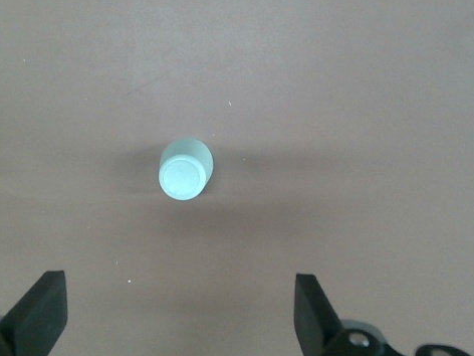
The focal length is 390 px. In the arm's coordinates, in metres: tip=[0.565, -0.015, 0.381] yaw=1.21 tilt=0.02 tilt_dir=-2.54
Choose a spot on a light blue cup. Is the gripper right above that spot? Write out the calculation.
Light blue cup: at (186, 164)
Spot straight below the gripper: (202, 164)
Error right in the picture ≈ -0.019 m
Error up in the picture ≈ 0.001 m
Picture right, in the arm's axes = (cos(yaw), sin(yaw)) = (cos(1.21), sin(1.21)) = (0.353, 0.936)
Picture up, in the arm's axes = (-sin(yaw), cos(yaw)) = (-0.936, 0.353)
Move = error right * picture right + error up * picture up = -0.019 * (0.353, 0.936) + 0.001 * (-0.936, 0.353) = (-0.008, -0.017) m
Goal = tip + move = (0.565, -0.015) + (-0.008, -0.017) = (0.557, -0.032) m
Distance to move = sqrt((-0.008)^2 + (-0.017)^2) = 0.019 m
Lined up (within 0.02 m)? 0.019 < 0.02, so yes
